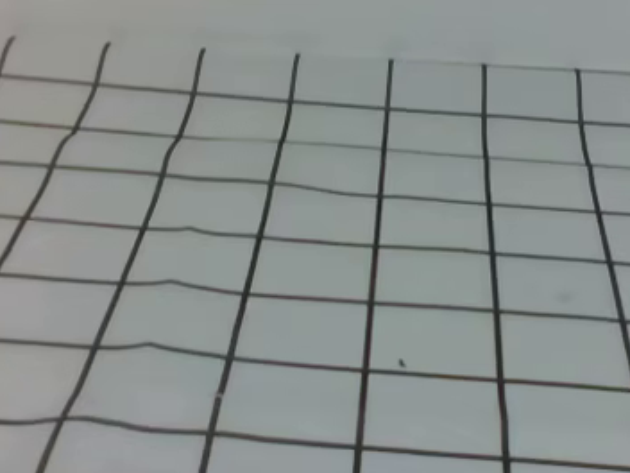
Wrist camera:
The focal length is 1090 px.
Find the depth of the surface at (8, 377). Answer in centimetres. The camera sees the surface at (8, 377) at a depth of 36.9 centimetres.
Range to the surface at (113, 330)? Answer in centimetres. The surface at (113, 330) has a depth from the camera of 39.3 centimetres.
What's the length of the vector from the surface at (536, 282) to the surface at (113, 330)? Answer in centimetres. A string stretched from the surface at (536, 282) to the surface at (113, 330) would measure 16.8 centimetres.
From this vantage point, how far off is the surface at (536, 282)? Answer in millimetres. In camera coordinates, the surface at (536, 282) has a depth of 436 millimetres.
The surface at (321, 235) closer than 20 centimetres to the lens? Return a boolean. false
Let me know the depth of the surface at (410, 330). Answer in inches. Looking through the camera, the surface at (410, 330) is about 15.9 inches away.
